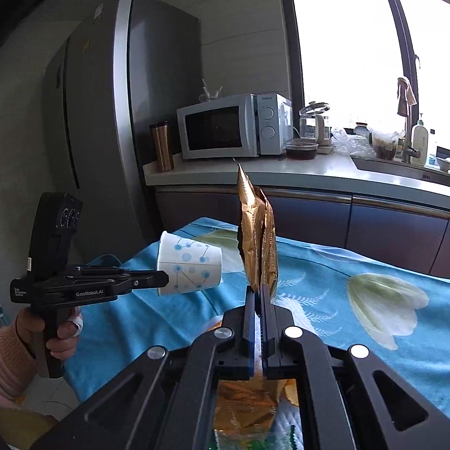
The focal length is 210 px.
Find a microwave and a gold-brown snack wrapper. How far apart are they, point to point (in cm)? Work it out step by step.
Microwave: at (233, 126), depth ≈ 72.2 cm
Gold-brown snack wrapper: at (257, 239), depth ≈ 12.3 cm
Gap across the image ≈ 43.9 cm
Depth gap = 72.2 − 12.3 = 59.9 cm
Straight-line distance = √(gap across the image² + depth gap²) = √(43.9² + 59.9²) = 74.3 cm
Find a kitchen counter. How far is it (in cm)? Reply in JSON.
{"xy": [322, 169], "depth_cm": 61.2}
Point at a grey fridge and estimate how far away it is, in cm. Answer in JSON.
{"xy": [115, 120], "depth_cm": 55.7}
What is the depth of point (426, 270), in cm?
54.6
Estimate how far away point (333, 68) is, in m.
0.827
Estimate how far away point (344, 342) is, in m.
0.221
